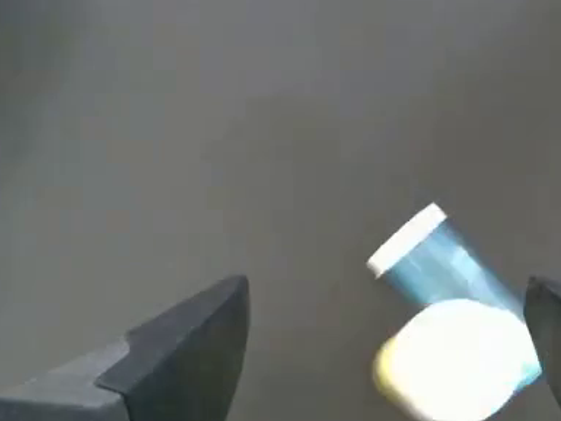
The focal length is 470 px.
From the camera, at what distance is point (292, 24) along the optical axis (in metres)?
0.208

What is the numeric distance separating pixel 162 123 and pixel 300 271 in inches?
3.22

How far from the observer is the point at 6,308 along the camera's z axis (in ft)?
0.569

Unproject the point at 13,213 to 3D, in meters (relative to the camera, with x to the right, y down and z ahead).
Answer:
(-0.096, 0.001, 0.186)

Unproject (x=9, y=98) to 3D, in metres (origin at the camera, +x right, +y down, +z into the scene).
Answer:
(-0.106, -0.044, 0.203)

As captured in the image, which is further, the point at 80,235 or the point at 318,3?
the point at 318,3

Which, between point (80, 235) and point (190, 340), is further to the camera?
point (80, 235)

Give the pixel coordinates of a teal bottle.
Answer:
(445, 262)

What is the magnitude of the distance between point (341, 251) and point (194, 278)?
0.053 meters

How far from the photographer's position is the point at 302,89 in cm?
19.7

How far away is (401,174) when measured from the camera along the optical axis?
0.181m

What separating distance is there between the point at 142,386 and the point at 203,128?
0.141 metres

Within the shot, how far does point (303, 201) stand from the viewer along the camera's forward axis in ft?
0.589

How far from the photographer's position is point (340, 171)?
18.3 centimetres

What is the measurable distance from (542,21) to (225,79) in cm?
14.5

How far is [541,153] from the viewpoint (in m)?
0.179

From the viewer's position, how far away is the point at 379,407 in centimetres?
15.2

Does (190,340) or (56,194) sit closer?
(190,340)
